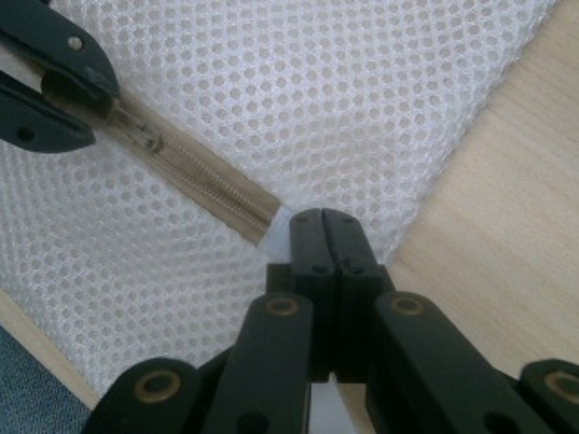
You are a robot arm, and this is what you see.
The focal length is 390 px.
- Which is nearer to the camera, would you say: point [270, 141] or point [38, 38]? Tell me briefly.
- Pretty sure it's point [38, 38].
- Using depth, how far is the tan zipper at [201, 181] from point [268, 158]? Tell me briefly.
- ~0.8 in
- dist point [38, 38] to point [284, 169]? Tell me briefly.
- It's about 2.5 in.
